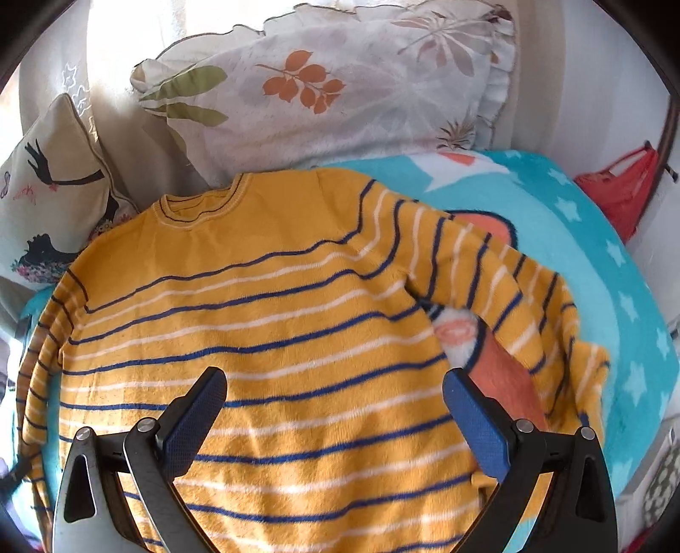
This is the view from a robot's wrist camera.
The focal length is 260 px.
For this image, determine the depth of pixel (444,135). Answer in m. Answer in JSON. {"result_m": 0.307}
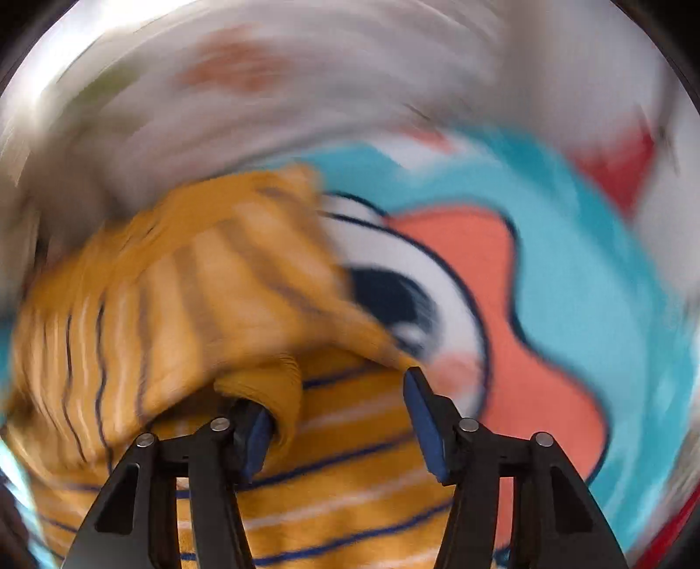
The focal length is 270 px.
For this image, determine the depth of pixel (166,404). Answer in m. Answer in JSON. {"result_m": 0.083}
